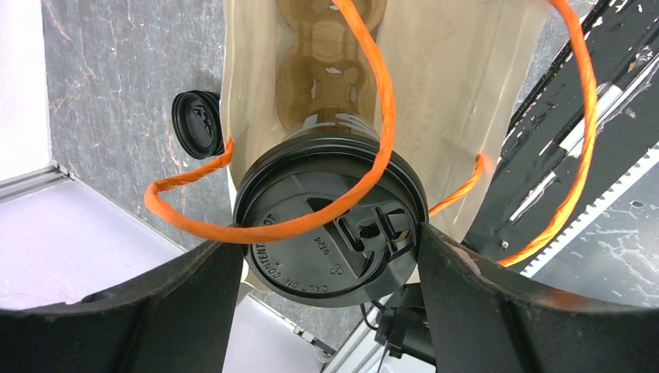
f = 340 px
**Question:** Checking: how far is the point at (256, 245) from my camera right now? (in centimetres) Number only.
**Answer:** 14.3

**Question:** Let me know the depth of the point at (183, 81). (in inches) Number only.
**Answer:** 19.5

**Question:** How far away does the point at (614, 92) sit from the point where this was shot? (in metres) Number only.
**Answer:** 0.314

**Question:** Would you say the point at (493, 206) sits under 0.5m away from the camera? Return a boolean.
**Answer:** true

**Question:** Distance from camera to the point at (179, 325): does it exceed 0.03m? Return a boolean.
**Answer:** true

